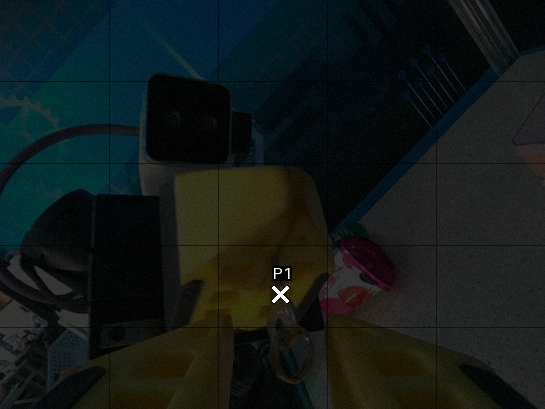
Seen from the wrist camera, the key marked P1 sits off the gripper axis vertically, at 0.8cm up.
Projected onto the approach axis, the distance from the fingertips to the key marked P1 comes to 0.6cm.
